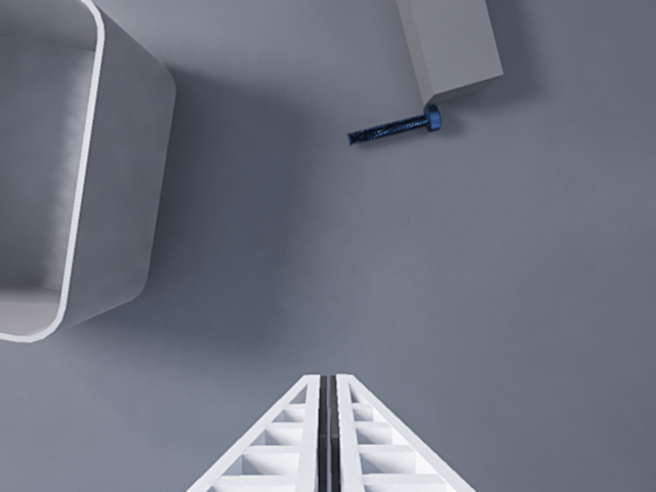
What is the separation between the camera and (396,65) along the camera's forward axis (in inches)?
10.48

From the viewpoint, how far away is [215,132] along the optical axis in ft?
0.884

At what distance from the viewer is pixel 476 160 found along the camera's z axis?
0.886 ft

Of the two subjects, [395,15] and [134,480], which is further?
[134,480]

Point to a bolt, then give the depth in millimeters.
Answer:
(400, 126), 258 millimeters

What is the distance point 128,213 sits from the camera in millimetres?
234

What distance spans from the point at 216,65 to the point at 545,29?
0.193 m

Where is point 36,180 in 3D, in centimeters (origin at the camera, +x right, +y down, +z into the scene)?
(-17.2, -3.8, 26.9)

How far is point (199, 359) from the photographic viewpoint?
27.9cm

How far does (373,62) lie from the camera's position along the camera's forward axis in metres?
0.266

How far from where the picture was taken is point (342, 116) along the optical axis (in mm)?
269

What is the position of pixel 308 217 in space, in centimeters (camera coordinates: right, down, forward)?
(-1.2, -1.7, 27.3)

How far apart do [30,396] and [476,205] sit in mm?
296

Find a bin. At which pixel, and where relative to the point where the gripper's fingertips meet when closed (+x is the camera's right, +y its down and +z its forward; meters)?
(50, 160), offset (-0.163, -0.098, 0.126)

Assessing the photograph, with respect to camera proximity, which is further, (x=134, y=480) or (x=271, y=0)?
(x=134, y=480)

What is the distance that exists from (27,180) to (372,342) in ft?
0.745

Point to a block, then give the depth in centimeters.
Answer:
(450, 46), 24.0 centimeters

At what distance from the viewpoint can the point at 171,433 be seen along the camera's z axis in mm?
282
